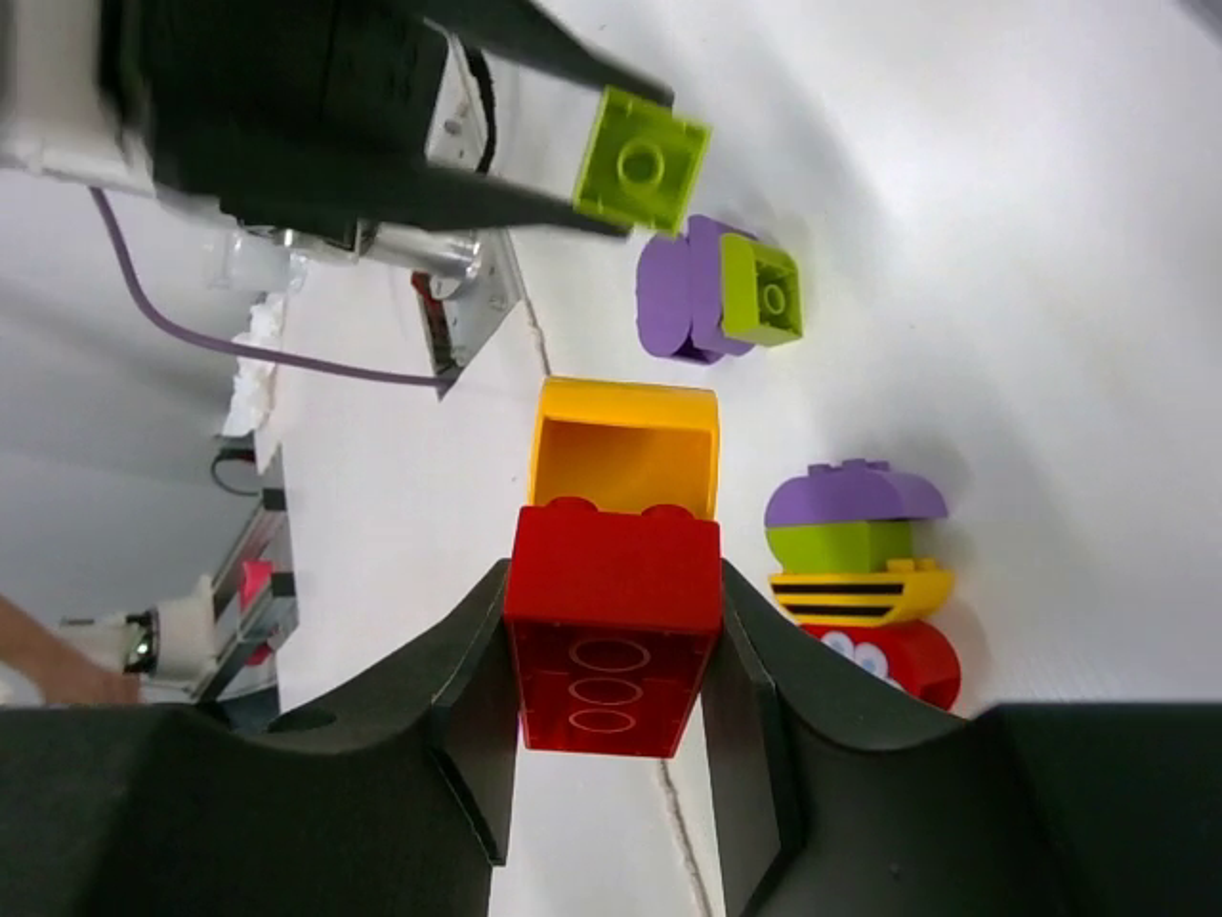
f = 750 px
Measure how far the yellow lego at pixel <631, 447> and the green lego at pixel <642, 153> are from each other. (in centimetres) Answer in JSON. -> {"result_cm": 12.1}
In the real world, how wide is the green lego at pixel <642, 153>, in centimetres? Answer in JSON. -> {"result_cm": 3.2}
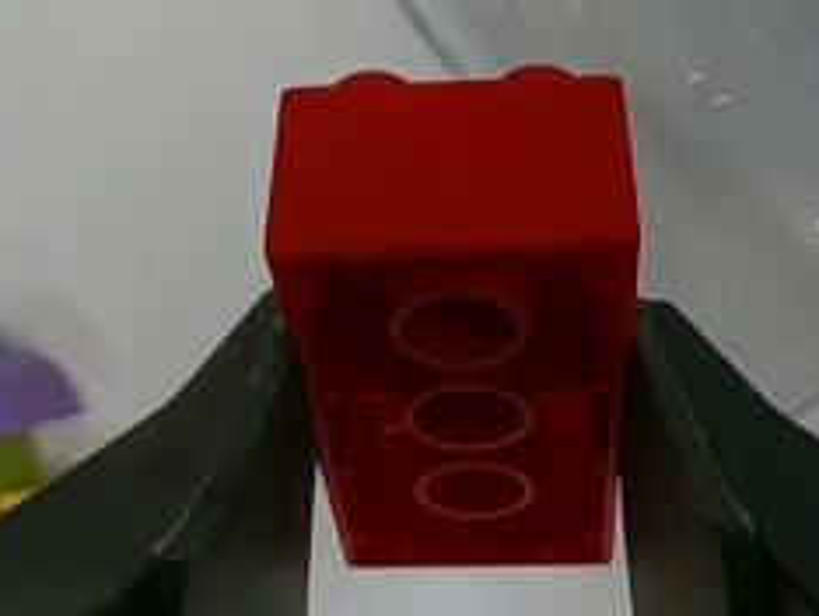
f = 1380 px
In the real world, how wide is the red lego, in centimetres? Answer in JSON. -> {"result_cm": 3.1}
